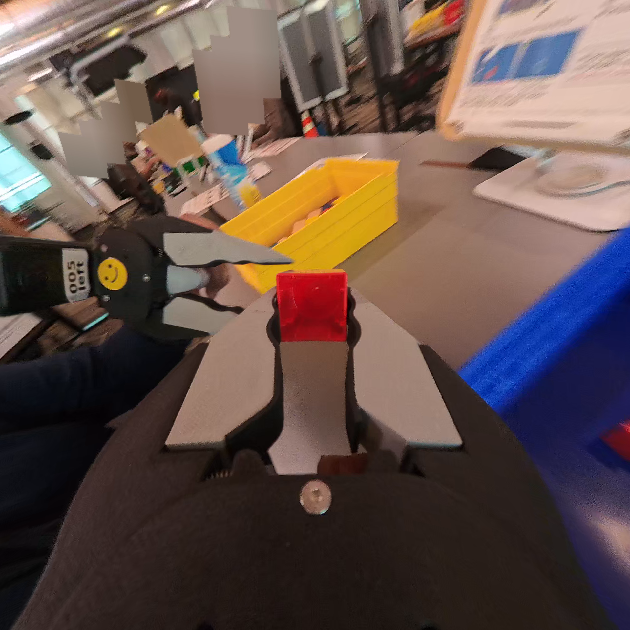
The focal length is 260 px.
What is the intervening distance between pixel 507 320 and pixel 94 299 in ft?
13.019

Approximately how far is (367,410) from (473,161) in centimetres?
65.8

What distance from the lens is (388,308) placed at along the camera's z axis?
0.359 m

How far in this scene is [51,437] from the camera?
30.3cm

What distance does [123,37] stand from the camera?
3.705 ft

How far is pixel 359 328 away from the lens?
0.333 ft

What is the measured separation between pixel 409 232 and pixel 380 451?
1.514ft

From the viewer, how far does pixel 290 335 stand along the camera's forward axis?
0.406 ft

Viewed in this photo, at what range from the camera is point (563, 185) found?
38.0 centimetres

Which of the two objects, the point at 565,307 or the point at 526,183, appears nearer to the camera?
the point at 565,307

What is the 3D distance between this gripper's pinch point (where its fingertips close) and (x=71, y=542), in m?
0.127

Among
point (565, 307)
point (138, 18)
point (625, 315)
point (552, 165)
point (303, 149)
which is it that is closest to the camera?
point (565, 307)

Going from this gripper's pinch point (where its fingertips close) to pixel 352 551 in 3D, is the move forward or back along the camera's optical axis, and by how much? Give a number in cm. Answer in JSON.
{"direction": "back", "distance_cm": 11.0}

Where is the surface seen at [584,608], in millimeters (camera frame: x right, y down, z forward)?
(42, 45, 41)

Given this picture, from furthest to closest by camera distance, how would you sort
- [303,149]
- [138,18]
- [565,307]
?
[138,18] > [303,149] > [565,307]

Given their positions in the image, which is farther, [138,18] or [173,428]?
[138,18]

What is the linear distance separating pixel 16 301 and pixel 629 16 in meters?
0.521

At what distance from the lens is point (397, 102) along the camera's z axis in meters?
2.525

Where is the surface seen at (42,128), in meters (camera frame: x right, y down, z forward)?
(-4.835, -3.316, 4.690)

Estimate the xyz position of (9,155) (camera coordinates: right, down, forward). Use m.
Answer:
(-5.320, -2.778, 4.600)

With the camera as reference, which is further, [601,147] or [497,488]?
[601,147]

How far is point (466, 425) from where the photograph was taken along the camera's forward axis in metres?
0.067

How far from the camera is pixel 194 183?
1562 millimetres

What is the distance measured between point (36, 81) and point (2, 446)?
731.3 cm

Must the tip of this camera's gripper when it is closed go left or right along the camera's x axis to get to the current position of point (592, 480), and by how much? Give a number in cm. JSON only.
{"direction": "right", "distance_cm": 19.2}

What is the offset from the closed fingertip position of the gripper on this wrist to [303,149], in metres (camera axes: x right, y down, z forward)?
(-0.050, -0.715, 1.012)

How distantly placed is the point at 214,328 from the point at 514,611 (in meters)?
0.208
